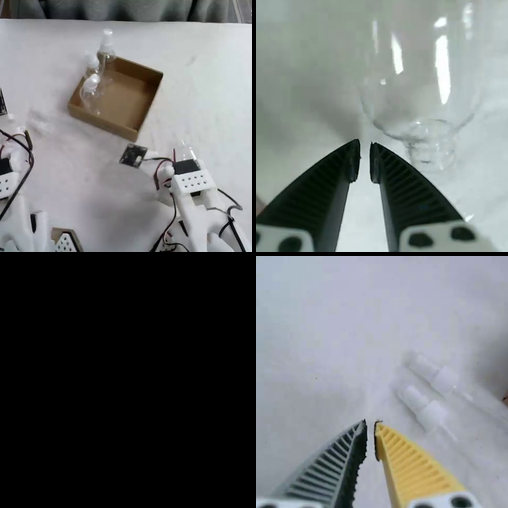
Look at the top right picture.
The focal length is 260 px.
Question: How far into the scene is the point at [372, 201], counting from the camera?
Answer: Roughly 14.9 cm.

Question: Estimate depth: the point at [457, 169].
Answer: The point at [457, 169] sits about 14.2 cm away.

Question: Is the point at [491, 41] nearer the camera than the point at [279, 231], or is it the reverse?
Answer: The point at [279, 231] is nearer the lens.

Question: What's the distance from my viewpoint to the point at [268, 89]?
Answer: The point at [268, 89] sits about 11.9 cm away.

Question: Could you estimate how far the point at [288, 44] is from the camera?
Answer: Roughly 11.1 cm.

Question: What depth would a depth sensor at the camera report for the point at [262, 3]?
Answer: I'd say 10.3 cm.

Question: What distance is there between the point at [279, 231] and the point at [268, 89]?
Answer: Looks like 6.9 cm.

